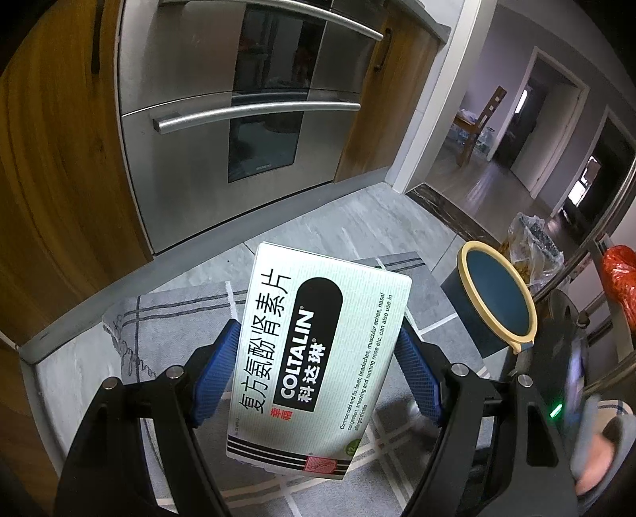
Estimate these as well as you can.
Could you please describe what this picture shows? A two-fingered gripper is holding a white Coltalin box in a kitchen, with a stainless steel appliance, wooden cabinets, a grey checked rug and a yellow-rimmed bin around it, and a doorway leading to another room.
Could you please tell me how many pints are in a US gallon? There are eight pints in a US gallon.
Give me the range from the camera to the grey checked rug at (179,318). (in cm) 27.3 centimeters
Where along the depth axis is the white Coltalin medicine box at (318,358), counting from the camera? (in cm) 10.1 centimeters
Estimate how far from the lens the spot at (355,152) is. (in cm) 77.1 centimeters
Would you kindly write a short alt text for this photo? A gripper holds a white medicine box above a grey rug on a kitchen floor.
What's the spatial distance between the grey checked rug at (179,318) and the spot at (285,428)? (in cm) 23.6 centimeters
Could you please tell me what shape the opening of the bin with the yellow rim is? Round, like an oval here
